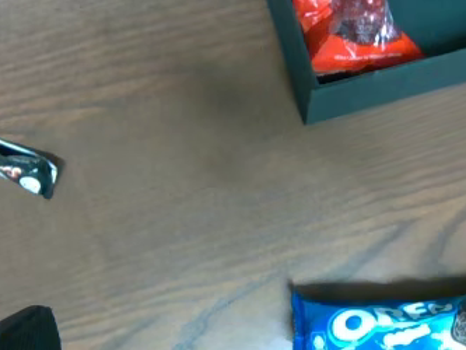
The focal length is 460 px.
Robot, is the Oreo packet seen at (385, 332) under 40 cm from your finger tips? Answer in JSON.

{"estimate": true}

